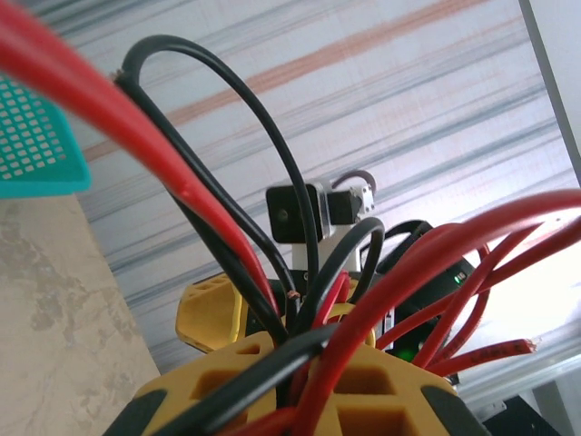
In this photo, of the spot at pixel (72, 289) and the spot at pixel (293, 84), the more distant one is the spot at pixel (293, 84).
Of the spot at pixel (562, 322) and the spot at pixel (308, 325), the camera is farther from the spot at pixel (562, 322).
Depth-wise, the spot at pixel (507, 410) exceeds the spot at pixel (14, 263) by 38.0 cm.
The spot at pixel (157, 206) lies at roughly 70.3 cm from the camera.
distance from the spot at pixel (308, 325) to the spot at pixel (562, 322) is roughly 94.5 cm
